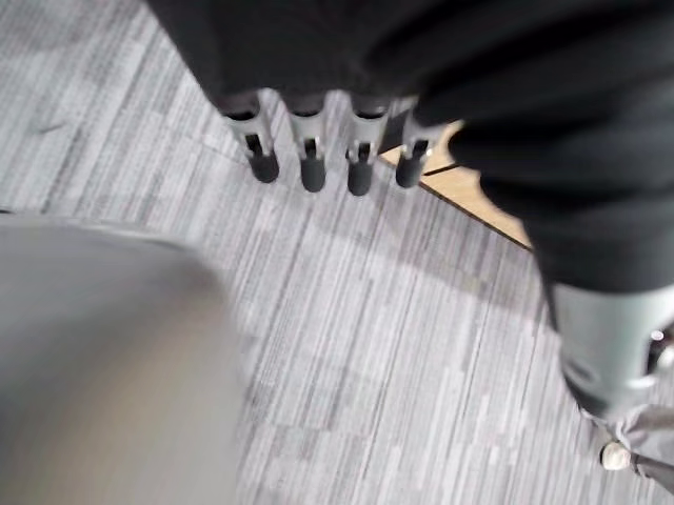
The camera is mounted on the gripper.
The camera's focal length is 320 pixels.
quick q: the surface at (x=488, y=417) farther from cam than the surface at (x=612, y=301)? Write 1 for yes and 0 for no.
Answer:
1
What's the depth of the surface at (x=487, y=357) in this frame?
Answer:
37.5 in
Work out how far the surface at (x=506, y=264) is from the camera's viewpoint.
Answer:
38.8 in
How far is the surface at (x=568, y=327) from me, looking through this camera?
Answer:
3.4 in
